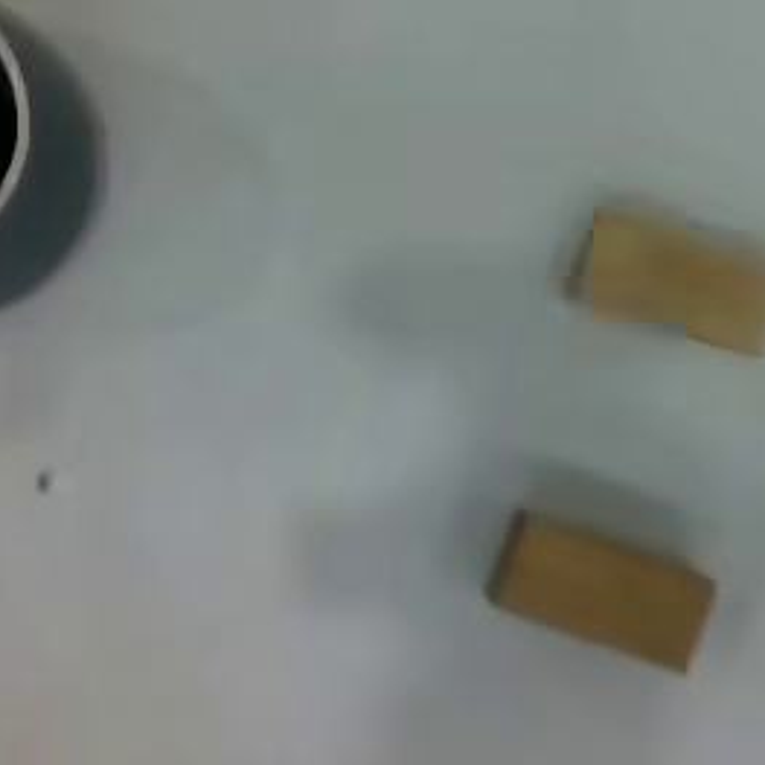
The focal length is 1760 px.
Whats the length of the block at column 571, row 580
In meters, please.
0.062 meters.
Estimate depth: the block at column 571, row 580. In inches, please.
20.0 inches.
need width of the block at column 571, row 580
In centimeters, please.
2.8 centimeters.
